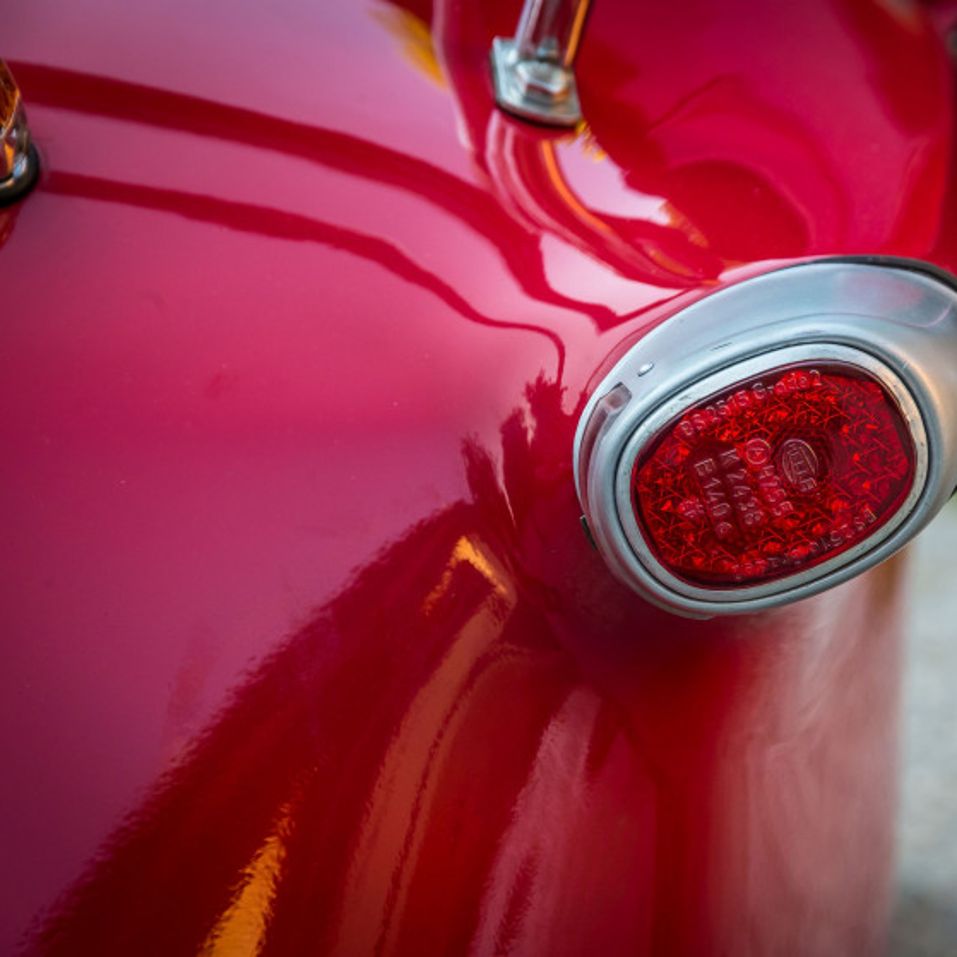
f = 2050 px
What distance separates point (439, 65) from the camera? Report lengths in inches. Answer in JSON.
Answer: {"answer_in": 26.9}
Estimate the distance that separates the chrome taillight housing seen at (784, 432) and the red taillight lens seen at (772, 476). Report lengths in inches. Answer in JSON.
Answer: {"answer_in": 0.6}
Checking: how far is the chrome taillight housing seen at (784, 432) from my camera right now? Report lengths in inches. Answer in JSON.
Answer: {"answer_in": 23.4}
